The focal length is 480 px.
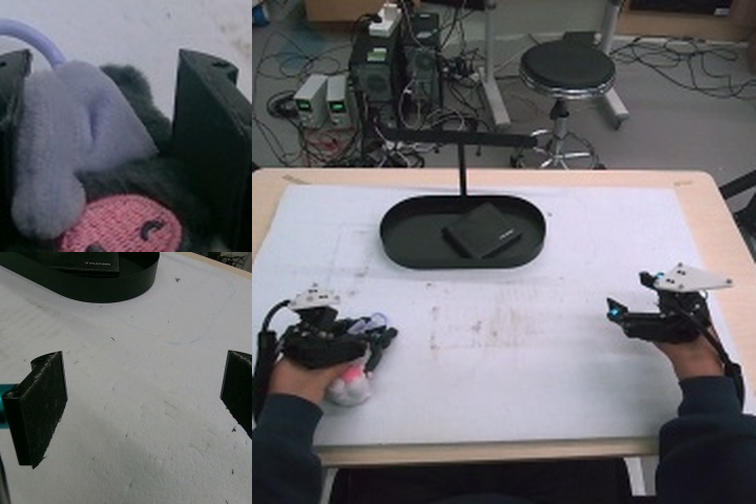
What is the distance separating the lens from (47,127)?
0.095 m

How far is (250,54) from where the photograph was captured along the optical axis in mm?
177

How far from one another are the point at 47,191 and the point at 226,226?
0.033 meters

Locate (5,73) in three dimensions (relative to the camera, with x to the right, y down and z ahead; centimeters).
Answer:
(-2.5, -1.0, 9.5)

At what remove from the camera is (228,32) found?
0.586ft

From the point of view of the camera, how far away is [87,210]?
3.59 inches

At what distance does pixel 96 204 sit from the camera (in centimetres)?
9.2

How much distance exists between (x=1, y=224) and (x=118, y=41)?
0.090 meters

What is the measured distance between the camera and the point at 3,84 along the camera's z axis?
91 millimetres

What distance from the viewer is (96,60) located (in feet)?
0.501

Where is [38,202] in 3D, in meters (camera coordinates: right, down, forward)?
(-0.016, 0.014, 0.086)

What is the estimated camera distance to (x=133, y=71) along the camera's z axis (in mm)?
156

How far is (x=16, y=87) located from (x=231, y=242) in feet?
0.160

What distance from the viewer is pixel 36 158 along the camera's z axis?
9.0cm

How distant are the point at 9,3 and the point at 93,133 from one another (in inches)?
2.80

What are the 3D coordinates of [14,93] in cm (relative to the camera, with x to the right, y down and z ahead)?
(-2.2, -0.6, 9.0)
